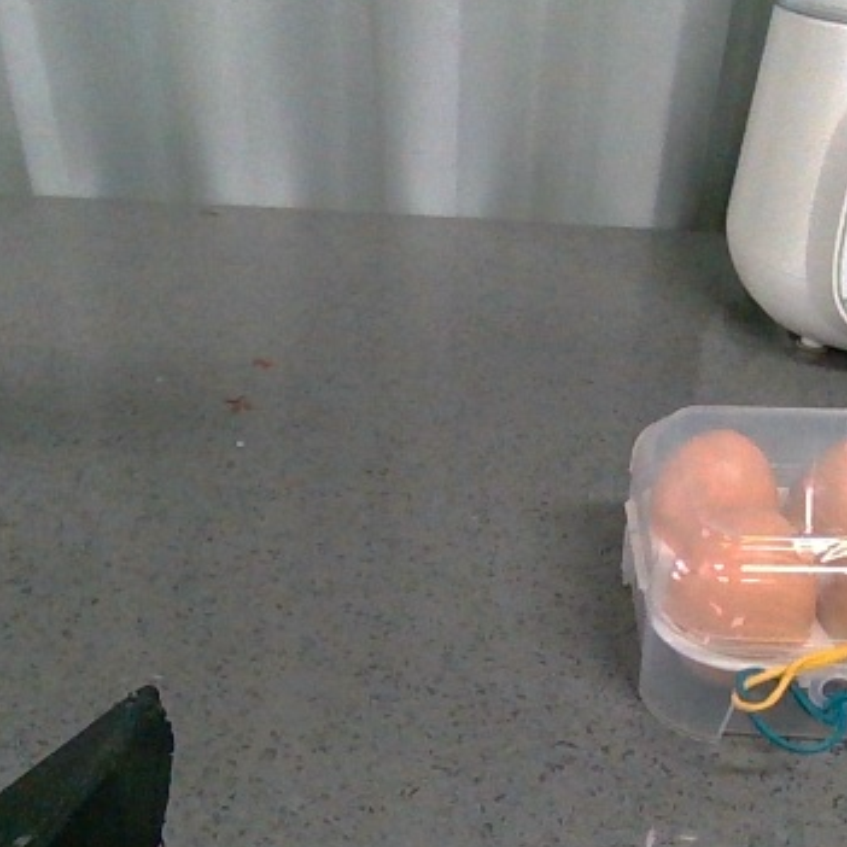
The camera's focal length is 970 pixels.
Does moving the egg near <744, 585> to the image centre require decreasing its x-coordinate?
Answer: Yes
If the box near <792, 536> were shoved to the left across the picture, would it head toward the edge or the middle?
Answer: The middle
